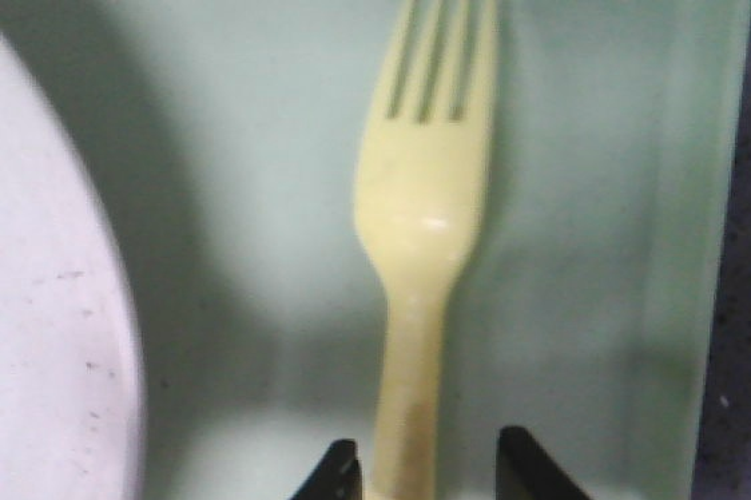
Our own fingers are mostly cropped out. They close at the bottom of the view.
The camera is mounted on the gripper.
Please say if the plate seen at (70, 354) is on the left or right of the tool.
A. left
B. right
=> A
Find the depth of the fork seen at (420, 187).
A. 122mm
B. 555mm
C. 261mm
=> A
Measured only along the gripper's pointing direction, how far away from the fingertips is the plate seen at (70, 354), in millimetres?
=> 17mm
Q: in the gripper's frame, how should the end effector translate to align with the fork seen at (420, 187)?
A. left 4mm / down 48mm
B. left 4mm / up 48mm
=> B
